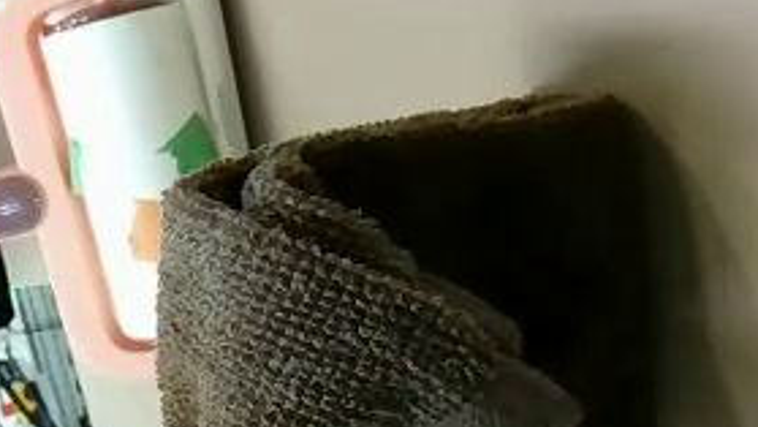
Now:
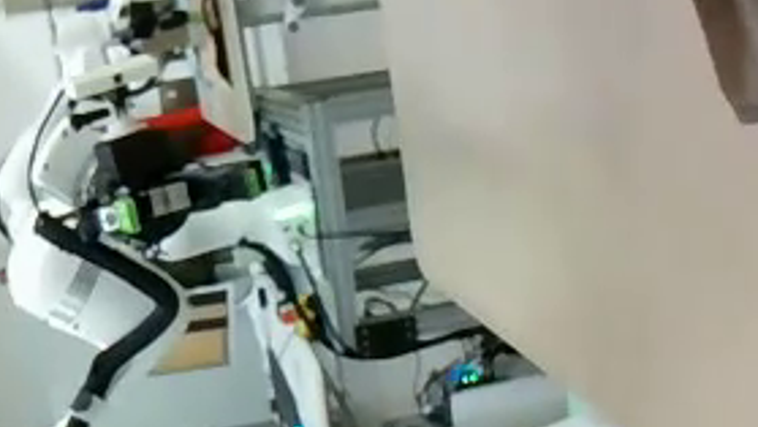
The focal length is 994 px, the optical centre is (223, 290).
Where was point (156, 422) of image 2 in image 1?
out of view
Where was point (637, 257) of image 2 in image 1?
out of view
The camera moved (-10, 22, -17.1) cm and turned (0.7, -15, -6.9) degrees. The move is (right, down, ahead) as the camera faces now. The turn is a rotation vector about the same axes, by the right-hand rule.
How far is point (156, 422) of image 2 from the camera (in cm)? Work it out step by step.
Same point in image 1: out of view, so can't triangulate
Depth ≈ 611.7 cm
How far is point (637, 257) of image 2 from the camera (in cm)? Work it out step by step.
Same point in image 1: out of view, so can't triangulate
Depth ≈ 54.3 cm
